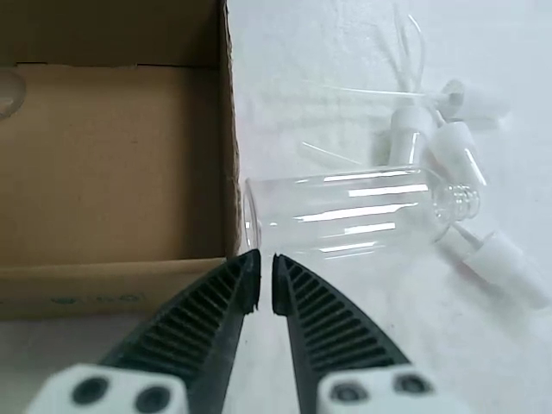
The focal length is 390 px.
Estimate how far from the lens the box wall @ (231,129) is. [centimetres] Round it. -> Close to 16 cm.
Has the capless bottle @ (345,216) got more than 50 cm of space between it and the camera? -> No
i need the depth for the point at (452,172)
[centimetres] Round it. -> About 22 cm from the camera.
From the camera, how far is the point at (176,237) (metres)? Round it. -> Looks like 0.19 m.
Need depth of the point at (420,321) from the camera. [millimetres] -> The camera is 188 mm from the point at (420,321).
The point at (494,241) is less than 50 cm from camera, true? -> Yes
